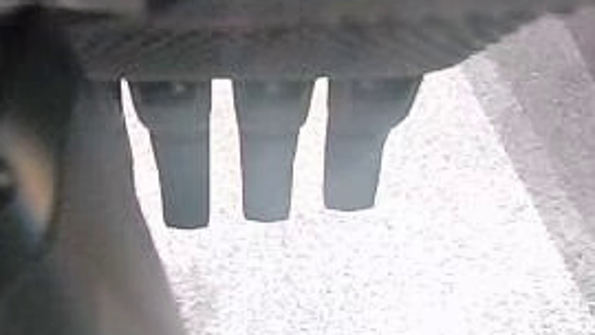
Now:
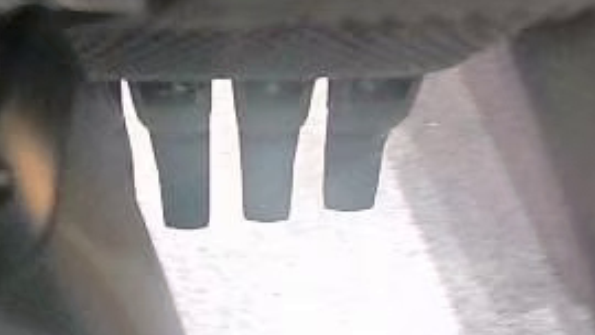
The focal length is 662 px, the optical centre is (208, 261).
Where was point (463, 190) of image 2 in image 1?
[572, 141]
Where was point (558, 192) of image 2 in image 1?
out of view
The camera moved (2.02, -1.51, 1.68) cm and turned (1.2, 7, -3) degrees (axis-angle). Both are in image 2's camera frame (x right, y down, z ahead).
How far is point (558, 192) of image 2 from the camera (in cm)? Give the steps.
Same point in image 1: out of view, so can't triangulate
Depth ≈ 72.0 cm
